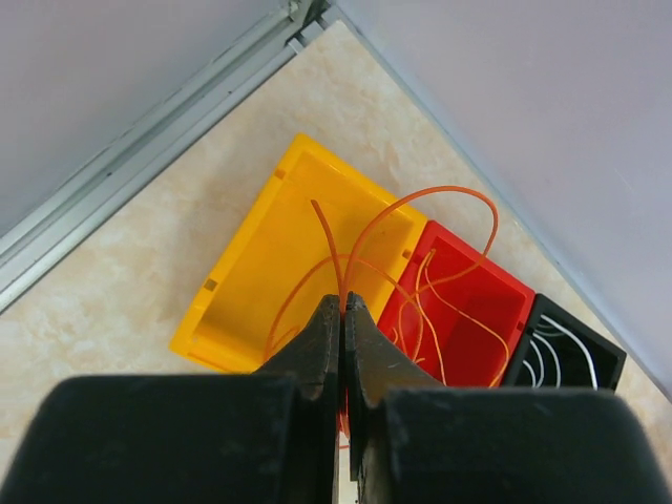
Out of the point at 242,184 and the point at 198,396, the one further from the camera is the point at 242,184.
The depth at the point at 543,270 is 45.6 cm.
Seen from the camera, of the point at 333,381 and the point at 534,171 the further one is the point at 534,171.
The range from the camera to the point at 624,189 is 34.5 cm.
From where the picture was taken, the point at 71,279 is about 30.6 cm away.
A straight line from the point at 333,381 to the point at 198,396 would be 4.4 cm long.
